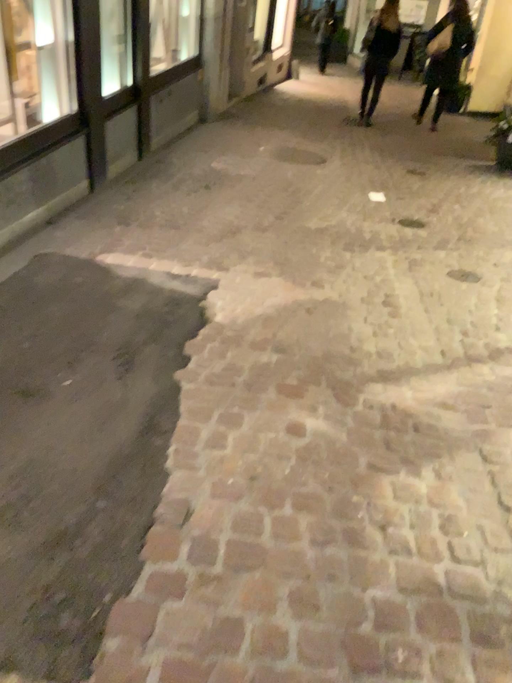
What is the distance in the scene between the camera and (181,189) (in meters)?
4.41

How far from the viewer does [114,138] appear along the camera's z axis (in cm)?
447

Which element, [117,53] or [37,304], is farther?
[117,53]

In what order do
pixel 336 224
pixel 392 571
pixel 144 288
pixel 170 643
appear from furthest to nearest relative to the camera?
pixel 336 224 > pixel 144 288 > pixel 392 571 > pixel 170 643

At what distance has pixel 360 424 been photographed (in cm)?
204

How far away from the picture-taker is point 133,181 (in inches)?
175

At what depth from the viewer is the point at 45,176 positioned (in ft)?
10.8

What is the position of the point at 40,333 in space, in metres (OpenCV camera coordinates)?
(-0.87, 0.00, 2.30)

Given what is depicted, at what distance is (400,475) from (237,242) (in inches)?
82.0

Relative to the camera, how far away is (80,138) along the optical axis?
3.62 meters

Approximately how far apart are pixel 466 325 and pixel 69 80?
10.7ft

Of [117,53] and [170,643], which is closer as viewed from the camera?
[170,643]

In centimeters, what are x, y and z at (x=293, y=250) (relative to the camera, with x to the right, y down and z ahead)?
(24, -52, 356)

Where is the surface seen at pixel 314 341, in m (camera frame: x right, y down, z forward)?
(0.27, 0.03, 2.54)

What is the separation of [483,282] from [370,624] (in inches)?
101

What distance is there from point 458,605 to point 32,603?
3.34ft

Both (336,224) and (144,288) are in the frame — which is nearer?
(144,288)

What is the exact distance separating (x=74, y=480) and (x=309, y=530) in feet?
2.23

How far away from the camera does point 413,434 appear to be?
2.02 metres

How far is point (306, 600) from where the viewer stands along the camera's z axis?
53.9 inches

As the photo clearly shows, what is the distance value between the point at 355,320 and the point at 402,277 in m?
0.76

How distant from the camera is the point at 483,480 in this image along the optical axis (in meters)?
1.85

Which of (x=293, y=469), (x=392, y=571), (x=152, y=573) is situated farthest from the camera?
(x=293, y=469)
